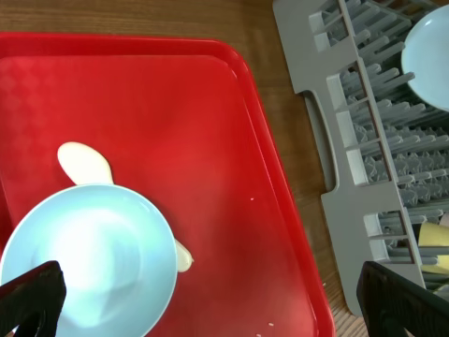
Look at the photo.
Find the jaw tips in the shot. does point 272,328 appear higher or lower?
In the shot, point 272,328 appears lower than the jaw tips.
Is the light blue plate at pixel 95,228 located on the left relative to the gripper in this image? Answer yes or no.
Yes
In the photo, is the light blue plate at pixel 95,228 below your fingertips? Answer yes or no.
No.
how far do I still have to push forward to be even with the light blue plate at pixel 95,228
The approach depth from the fingertips to the light blue plate at pixel 95,228 is about 13.3 centimetres.
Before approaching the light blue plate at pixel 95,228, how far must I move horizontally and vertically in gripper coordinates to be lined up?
In the gripper's frame, pointing the fingers straight at the light blue plate at pixel 95,228 calls for a shift of 9.7 centimetres left and 8.3 centimetres down.
